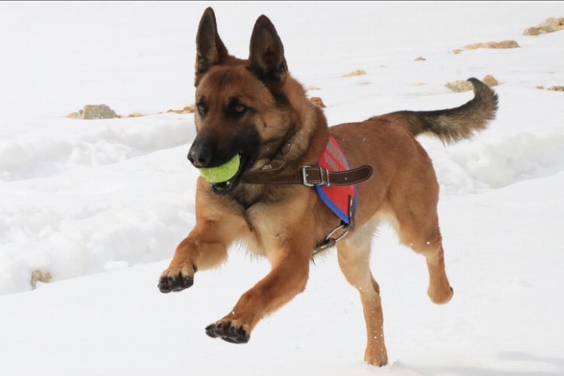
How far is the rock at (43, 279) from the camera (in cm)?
730.1
